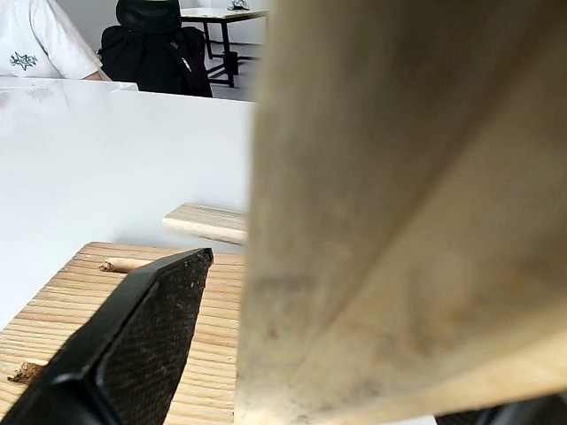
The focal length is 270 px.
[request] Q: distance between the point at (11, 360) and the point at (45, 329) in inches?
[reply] approx. 0.9 inches
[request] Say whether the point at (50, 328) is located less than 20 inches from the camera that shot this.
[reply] yep
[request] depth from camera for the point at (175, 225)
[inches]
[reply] approx. 11.2 inches
